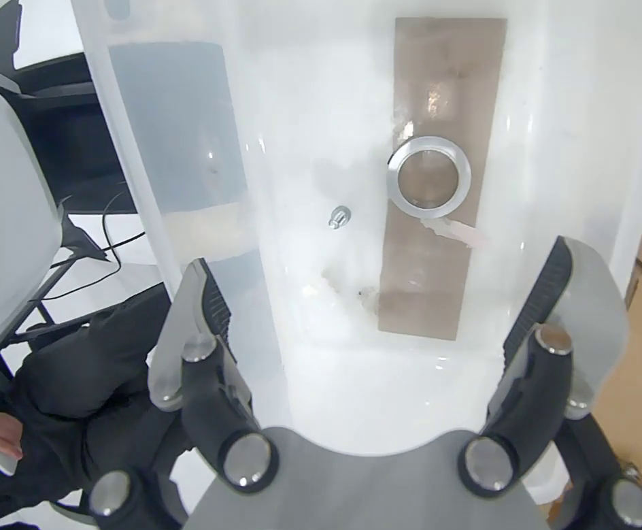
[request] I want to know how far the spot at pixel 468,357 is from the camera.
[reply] The camera is 256 millimetres from the spot at pixel 468,357.
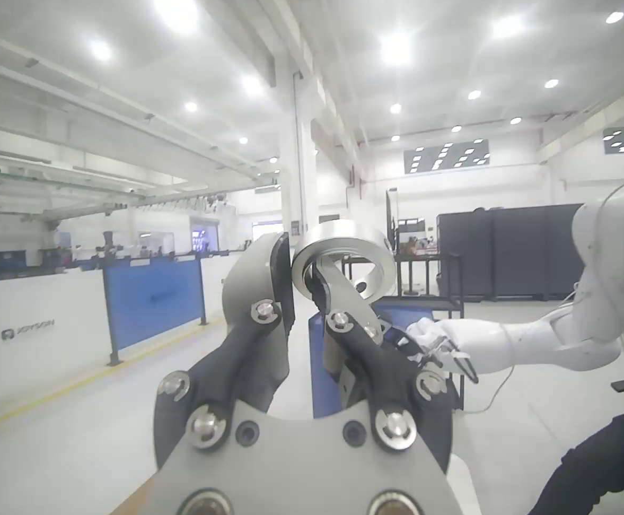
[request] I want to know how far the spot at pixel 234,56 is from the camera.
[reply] The camera is 4026 millimetres from the spot at pixel 234,56.
